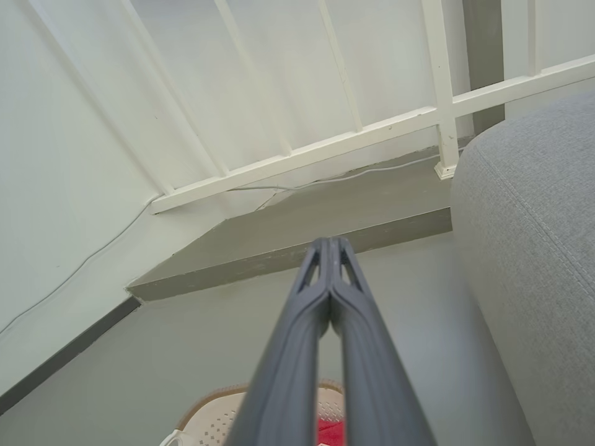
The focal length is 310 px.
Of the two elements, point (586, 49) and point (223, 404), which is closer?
point (223, 404)

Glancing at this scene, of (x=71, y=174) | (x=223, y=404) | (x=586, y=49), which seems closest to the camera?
(x=223, y=404)

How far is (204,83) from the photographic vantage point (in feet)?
2.99

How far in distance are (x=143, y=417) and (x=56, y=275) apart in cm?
47.1

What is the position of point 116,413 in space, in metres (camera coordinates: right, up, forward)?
(-0.401, -0.424, 0.682)

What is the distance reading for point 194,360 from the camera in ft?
2.35

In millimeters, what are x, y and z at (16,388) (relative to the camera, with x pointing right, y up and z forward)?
(-788, -463, 855)

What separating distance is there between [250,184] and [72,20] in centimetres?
60.9

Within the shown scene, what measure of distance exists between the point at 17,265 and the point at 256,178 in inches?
25.50

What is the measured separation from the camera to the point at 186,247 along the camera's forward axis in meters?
1.02

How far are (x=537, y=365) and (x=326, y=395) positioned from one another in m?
0.26

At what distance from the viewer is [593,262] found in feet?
0.64

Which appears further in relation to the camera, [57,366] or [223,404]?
[57,366]

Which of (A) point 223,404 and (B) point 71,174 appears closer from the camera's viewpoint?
(A) point 223,404

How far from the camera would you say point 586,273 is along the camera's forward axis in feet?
0.64

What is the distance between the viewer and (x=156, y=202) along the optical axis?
3.021 ft

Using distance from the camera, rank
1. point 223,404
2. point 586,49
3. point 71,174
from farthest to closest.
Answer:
point 71,174 > point 586,49 > point 223,404

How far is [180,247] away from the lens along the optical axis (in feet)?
3.36

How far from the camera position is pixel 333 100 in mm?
927

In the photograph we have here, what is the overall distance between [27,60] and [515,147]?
99.1cm

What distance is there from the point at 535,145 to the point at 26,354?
1.23 metres

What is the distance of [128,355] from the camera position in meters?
0.82

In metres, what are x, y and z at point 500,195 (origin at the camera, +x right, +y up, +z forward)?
(0.217, 0.030, 0.306)
